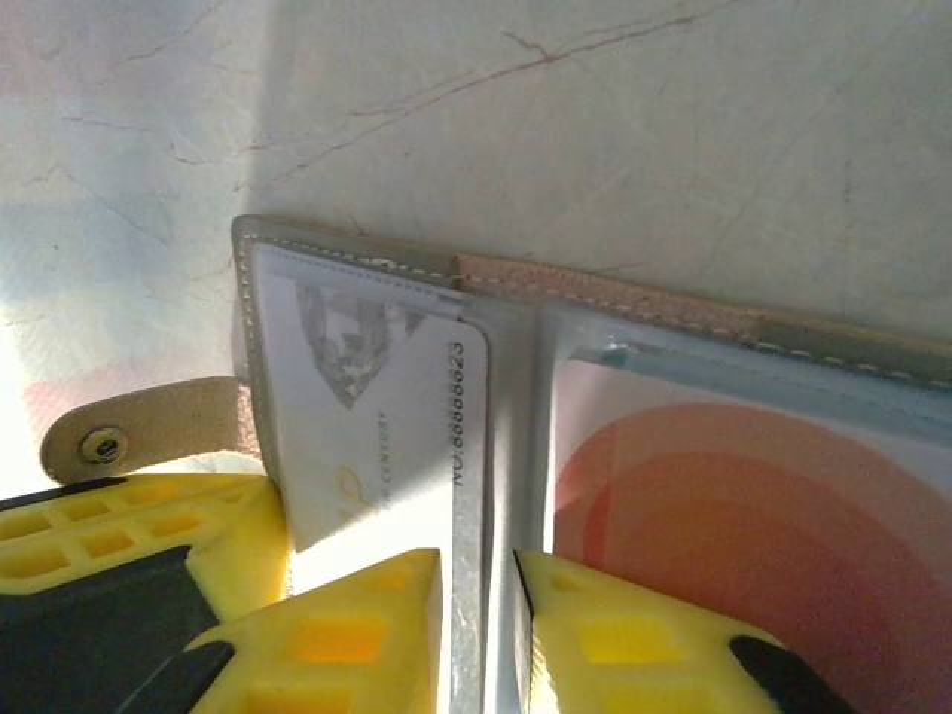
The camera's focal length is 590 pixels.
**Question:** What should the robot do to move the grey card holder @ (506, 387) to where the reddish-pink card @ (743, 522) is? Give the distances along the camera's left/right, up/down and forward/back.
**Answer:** 2.9 centimetres right, then 1.6 centimetres down, then 1.5 centimetres back

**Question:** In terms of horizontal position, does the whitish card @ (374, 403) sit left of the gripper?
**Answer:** Yes

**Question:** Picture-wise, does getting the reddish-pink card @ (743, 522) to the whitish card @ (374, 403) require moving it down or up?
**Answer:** Up

